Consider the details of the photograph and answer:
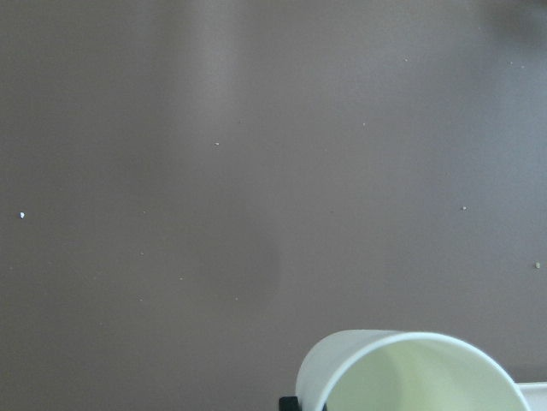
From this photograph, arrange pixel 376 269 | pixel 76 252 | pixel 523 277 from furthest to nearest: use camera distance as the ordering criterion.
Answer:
pixel 523 277 > pixel 376 269 > pixel 76 252

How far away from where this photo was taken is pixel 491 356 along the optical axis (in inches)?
12.19

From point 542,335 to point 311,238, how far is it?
20.7 centimetres

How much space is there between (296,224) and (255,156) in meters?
0.06

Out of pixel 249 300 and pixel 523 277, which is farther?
pixel 523 277

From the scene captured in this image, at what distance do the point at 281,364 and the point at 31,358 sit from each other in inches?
6.48

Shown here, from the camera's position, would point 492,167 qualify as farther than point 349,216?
Yes

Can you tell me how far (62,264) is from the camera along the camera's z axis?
26.6 centimetres

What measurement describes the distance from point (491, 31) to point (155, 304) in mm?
361

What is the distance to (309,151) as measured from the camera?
306 millimetres

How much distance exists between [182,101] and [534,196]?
0.30 meters

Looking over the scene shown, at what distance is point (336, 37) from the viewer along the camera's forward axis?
32.2cm

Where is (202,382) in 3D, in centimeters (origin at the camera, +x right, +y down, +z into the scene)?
(-4.8, 11.9, 27.1)

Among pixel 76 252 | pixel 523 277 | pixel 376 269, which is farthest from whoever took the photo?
pixel 523 277

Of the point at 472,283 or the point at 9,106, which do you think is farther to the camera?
the point at 472,283

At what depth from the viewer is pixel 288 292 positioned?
289 millimetres

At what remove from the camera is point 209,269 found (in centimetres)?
28.2

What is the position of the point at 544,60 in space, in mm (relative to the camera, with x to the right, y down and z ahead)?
(243, -132, 355)

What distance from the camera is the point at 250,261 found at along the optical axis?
11.31 inches

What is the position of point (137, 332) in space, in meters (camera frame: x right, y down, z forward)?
(-0.092, 0.084, 0.268)

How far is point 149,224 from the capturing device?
278mm

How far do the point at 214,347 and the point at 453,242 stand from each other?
0.20 metres

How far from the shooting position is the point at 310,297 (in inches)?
11.48
